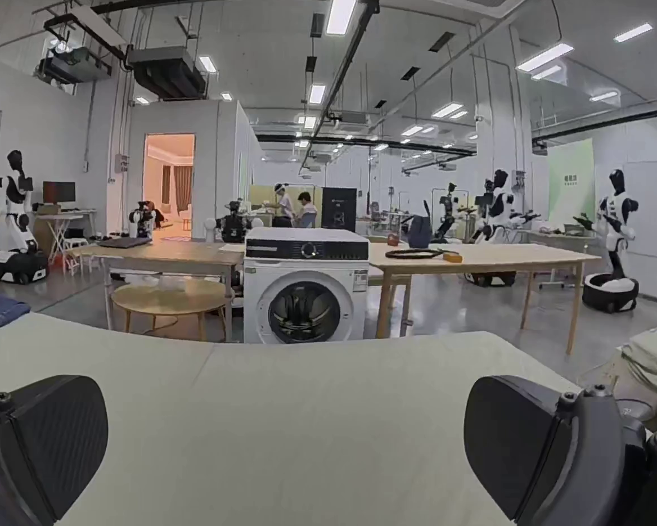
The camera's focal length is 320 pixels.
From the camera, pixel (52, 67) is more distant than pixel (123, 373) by 2.64 meters.
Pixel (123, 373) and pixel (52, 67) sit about 6.11 meters from each other.
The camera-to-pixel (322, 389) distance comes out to 0.77 meters.
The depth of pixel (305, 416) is 0.66 meters.
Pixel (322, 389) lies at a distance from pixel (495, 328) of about 2.42 meters.
